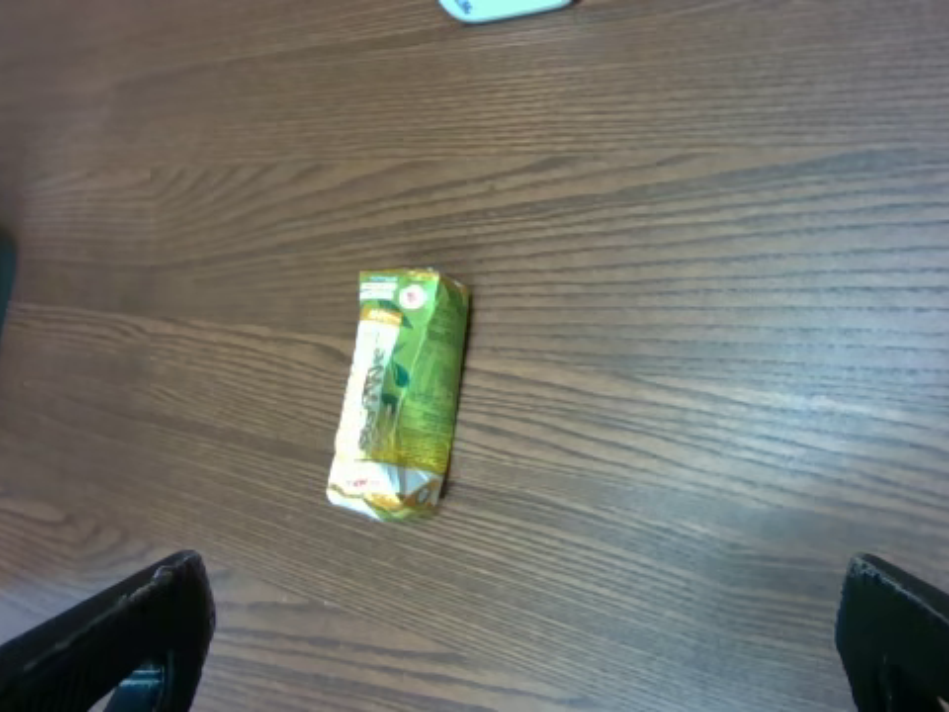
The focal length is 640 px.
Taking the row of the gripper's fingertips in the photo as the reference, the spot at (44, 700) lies below it.
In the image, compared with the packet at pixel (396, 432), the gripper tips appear lower.
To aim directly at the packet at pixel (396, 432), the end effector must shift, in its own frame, down.
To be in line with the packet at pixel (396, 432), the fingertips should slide 6.9cm to the left.
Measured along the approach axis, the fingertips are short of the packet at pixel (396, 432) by 22.1cm.
